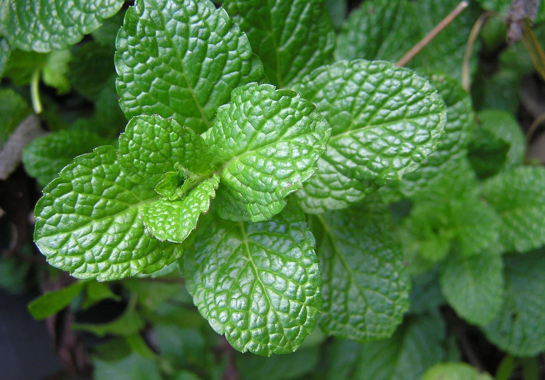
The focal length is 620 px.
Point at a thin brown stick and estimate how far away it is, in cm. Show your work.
Pixel: (470, 49)
Endpoints: (462, 86), (484, 12)
Apparent span = √((484 − 462)² + (86 − 12)²) = 77 px
Real span ≈ 2.7 cm
Depth = focal length × real span ÷ apparent span = 620 × 2.7 ÷ 77 = 21.7 cm
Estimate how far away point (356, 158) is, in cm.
15.1
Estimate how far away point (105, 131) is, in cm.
19.9
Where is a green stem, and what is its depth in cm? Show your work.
Pixel: (36, 92)
Endpoints: (35, 70), (36, 114)
Apparent span = √((36 − 35)² + (114 − 70)²) = 44 px
Real span ≈ 1.4 cm
Depth = focal length × real span ÷ apparent span = 620 × 1.4 ÷ 44 = 19.7 cm
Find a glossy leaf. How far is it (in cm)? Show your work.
Pixel: (369, 128)
Endpoints: (316, 212), (407, 70)
Apparent span = √((407 − 316)² + (212 − 70)²) = 169 px
Real span ≈ 4.1 cm
Depth = focal length × real span ÷ apparent span = 620 × 4.1 ÷ 169 = 15.0 cm
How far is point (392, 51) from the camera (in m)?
0.191
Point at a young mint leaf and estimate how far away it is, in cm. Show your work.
Pixel: (257, 280)
Endpoints: (211, 217), (300, 344)
Apparent span = √((300 − 211)² + (344 − 217)²) = 155 px
Real span ≈ 3.5 cm
Depth = focal length × real span ÷ apparent span = 620 × 3.5 ÷ 155 = 14.0 cm
